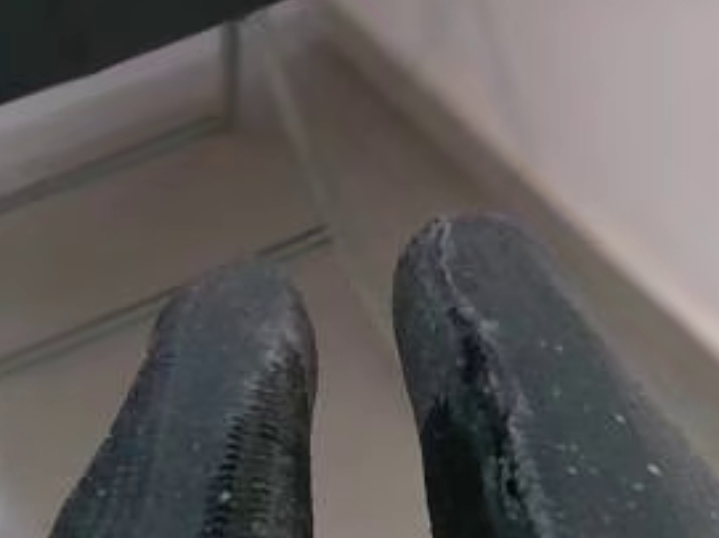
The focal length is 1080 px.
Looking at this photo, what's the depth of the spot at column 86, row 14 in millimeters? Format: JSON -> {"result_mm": 441}
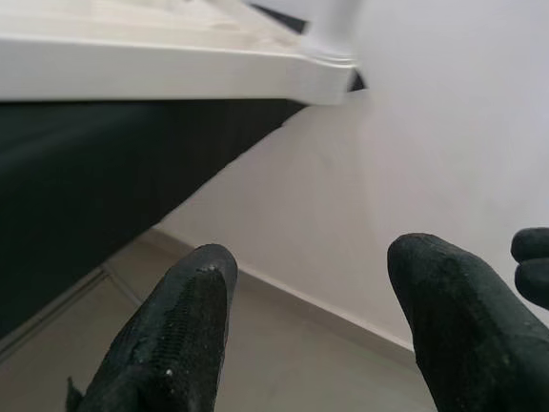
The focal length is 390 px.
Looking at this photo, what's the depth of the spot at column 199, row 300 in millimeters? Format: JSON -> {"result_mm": 72}
